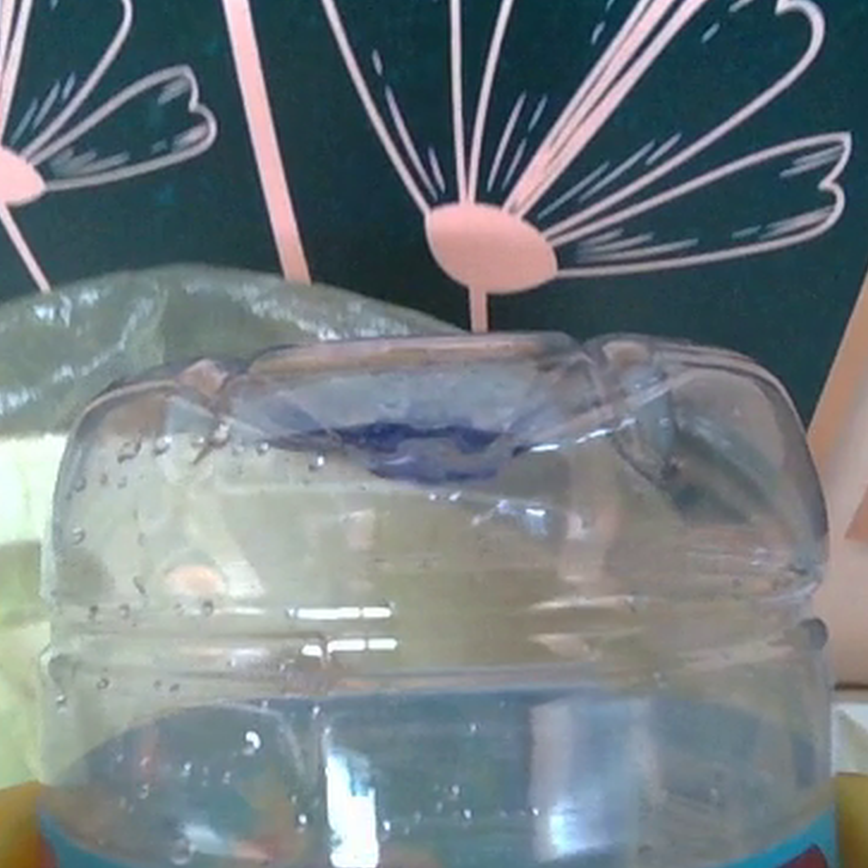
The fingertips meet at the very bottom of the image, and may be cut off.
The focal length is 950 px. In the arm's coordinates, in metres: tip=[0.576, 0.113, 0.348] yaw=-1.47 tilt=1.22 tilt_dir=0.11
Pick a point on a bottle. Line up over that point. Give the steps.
Bottle: at (436, 728)
Spot straight below the gripper: (443, 829)
Gap right in the image ≈ 0.000 m
Gap up in the image ≈ -0.003 m
Image right, in the arm's axes = (cos(yaw), sin(yaw)) = (cos(-1.47), sin(-1.47)) = (0.101, -0.995)
Image up, in the arm's axes = (-sin(yaw), cos(yaw)) = (0.995, 0.101)
Move = gap right * image right + gap up * image up = 0.000 * (0.101, -0.995) + (-0.003) * (0.995, 0.101) = (-0.003, 0.000) m
Goal = tip + move = (0.576, 0.113) + (-0.003, 0.000) = (0.573, 0.113) m
Distance to move = sqrt((-0.003)^2 + 0.000^2) = 0.003 m
Lined up already (within 0.02 m)? 0.003 < 0.02, so yes
